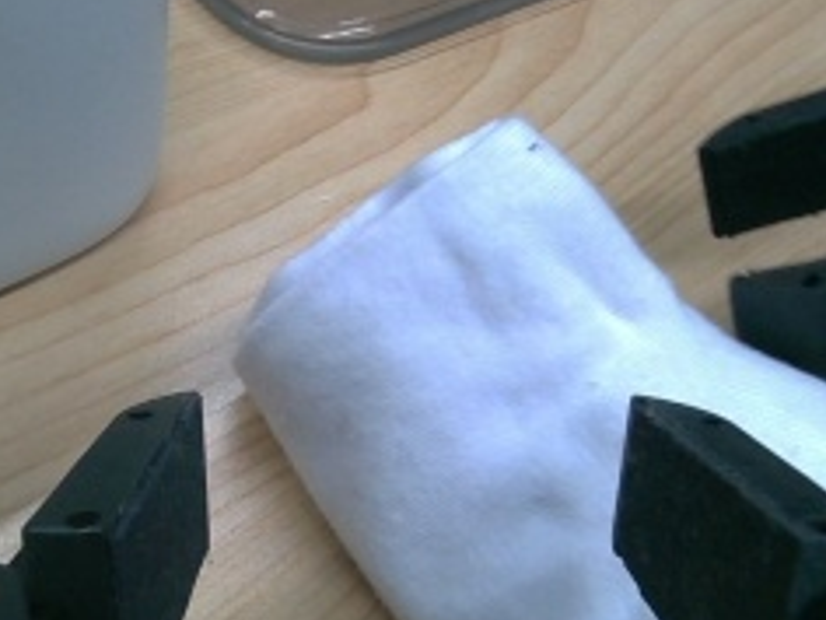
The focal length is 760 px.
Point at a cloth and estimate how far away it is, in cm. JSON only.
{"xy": [526, 460], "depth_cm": 18.4}
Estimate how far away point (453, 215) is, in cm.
19.1
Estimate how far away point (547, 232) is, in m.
0.192
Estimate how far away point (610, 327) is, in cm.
19.0
